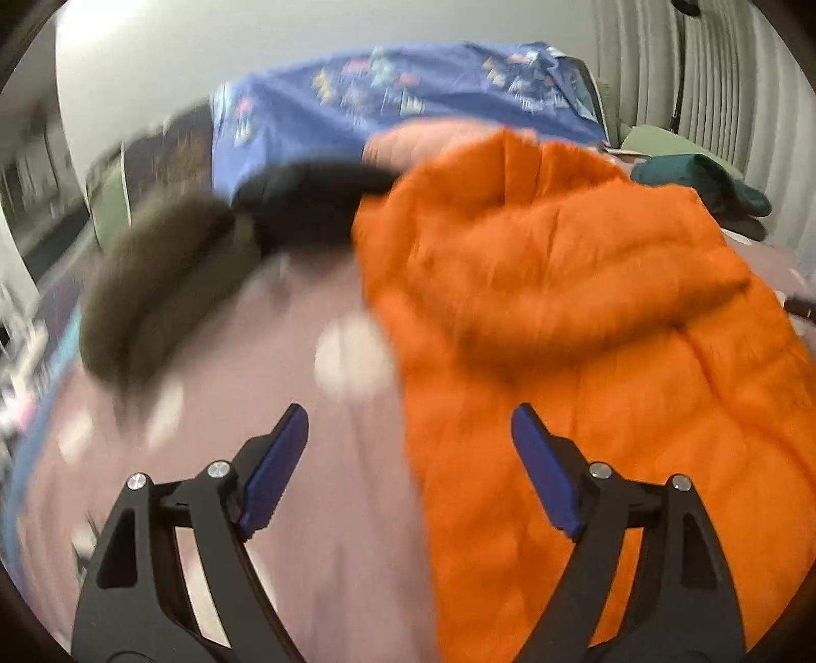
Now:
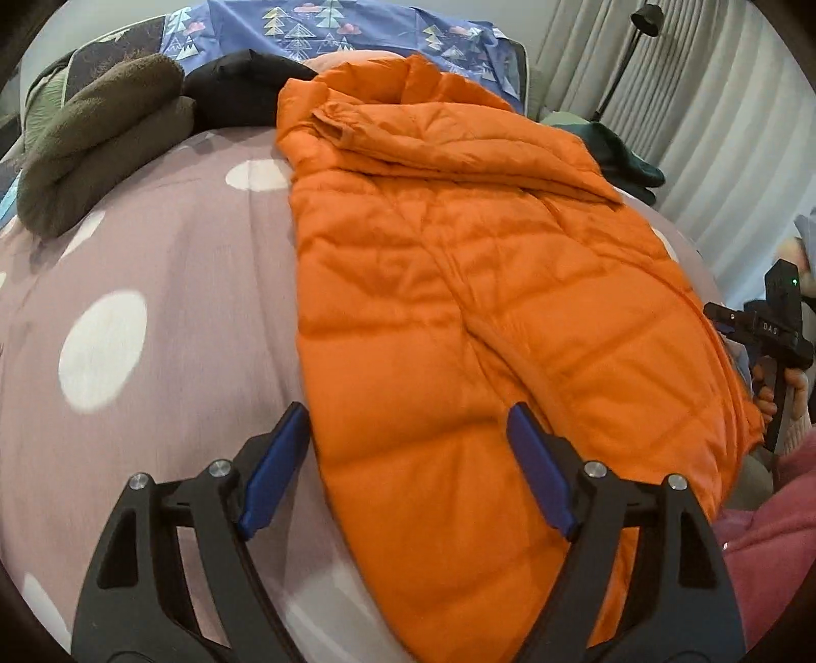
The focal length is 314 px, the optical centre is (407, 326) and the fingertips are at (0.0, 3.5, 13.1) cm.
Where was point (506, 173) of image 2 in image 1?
[651, 319]
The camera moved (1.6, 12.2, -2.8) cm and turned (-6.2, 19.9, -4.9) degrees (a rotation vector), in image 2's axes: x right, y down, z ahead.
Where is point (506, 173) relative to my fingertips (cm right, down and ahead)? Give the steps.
Match in image 1: (651, 319)
Lens distortion: too large to triangulate
Depth ≈ 26.1 cm
Right of the camera ≈ 9.4 cm
Down from the camera ≈ -14.4 cm
From the fingertips = (right, down, depth) - fingertips = (9.4, -14.4, 26.1) - (0.0, 3.5, 13.1) = (9.4, -17.9, 13.0) cm
Would the fingertips close on that exact spot? no
